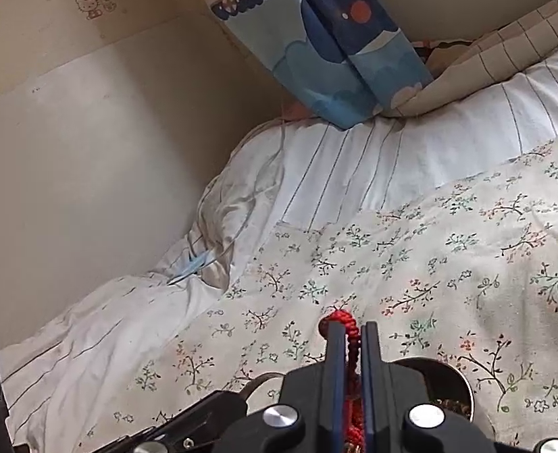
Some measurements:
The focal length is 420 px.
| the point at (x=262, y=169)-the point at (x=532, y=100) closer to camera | point at (x=532, y=100) |
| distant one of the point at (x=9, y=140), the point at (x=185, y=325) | point at (x=9, y=140) |
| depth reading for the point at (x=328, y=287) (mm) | 526 |
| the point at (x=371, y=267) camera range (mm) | 499 |
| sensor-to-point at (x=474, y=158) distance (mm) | 547 |
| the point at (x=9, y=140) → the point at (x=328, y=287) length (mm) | 795 |
